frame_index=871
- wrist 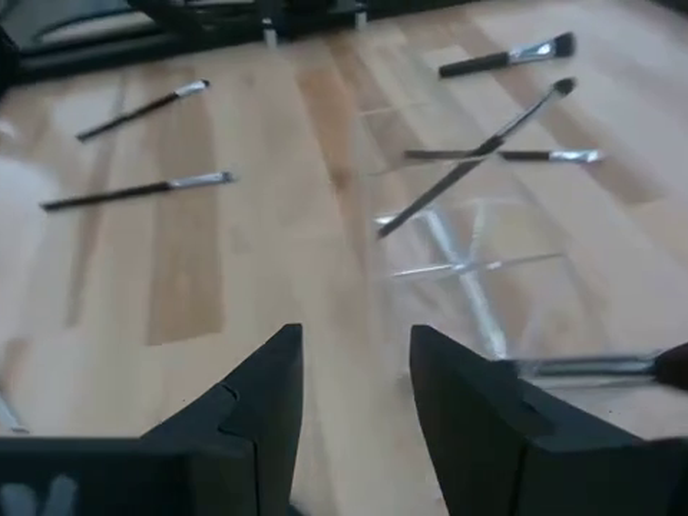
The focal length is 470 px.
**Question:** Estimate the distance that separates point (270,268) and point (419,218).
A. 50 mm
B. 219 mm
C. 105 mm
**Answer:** C.

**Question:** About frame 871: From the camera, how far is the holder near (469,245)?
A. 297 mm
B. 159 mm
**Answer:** A.

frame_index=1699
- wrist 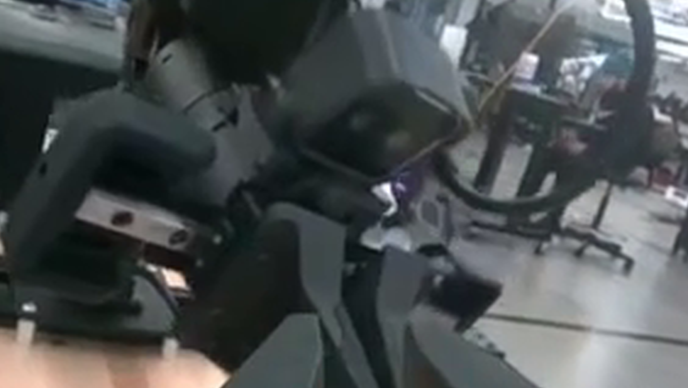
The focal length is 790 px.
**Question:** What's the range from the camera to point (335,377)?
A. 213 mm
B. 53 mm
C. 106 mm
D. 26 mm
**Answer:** A.

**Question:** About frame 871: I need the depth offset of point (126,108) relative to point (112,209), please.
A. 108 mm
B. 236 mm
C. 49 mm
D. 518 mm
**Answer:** A.

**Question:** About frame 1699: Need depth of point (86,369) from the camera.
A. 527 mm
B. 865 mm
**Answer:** A.

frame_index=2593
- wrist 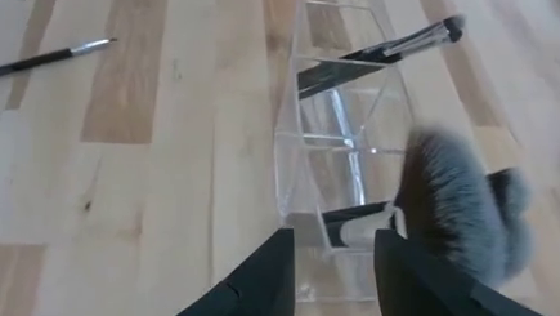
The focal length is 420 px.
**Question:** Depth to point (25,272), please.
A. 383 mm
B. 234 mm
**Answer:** B.

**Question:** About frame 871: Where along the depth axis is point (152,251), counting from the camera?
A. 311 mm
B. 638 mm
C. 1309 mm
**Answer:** A.

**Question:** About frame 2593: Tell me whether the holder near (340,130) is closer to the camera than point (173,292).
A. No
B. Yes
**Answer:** A.

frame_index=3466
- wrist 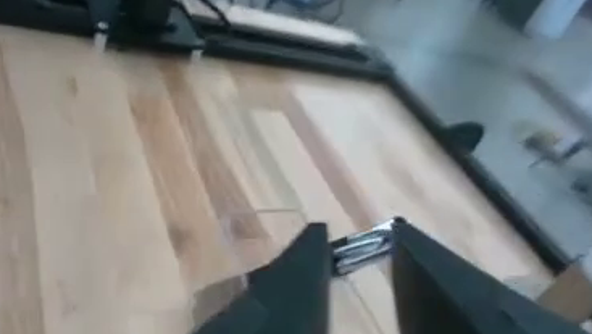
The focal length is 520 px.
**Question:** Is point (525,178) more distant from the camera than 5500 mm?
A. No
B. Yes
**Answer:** A.

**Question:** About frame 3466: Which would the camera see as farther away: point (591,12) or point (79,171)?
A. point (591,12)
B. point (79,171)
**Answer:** A.

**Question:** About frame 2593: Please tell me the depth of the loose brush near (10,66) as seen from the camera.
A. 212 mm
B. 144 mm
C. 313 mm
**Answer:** C.

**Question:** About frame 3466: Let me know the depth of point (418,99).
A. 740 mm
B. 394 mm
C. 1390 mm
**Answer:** A.

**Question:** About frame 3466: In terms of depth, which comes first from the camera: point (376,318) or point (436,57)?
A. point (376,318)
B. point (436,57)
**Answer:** A.

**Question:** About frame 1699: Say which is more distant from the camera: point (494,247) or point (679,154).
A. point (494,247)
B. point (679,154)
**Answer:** B.

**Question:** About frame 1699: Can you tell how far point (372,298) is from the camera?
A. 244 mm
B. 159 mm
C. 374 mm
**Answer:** A.

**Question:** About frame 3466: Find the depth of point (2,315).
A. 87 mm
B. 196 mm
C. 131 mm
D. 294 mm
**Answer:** D.

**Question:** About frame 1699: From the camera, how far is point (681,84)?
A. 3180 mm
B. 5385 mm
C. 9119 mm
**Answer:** B.

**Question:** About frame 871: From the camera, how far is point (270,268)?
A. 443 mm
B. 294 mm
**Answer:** B.

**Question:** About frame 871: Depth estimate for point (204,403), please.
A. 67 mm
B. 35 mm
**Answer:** A.

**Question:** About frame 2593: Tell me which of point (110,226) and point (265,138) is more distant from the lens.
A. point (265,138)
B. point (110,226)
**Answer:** A.

